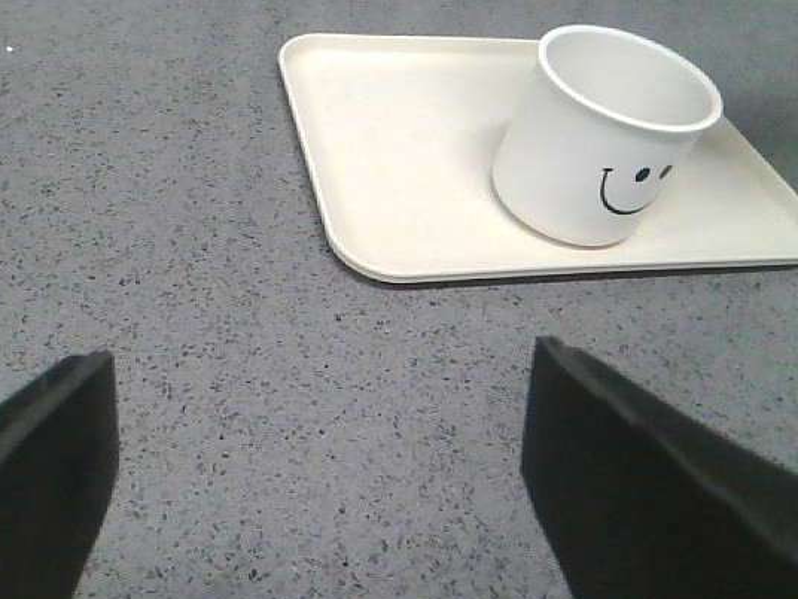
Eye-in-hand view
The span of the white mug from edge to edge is 78 mm.
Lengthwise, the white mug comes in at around 114 mm.
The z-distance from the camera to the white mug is 363 mm.
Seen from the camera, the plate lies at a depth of 463 mm.
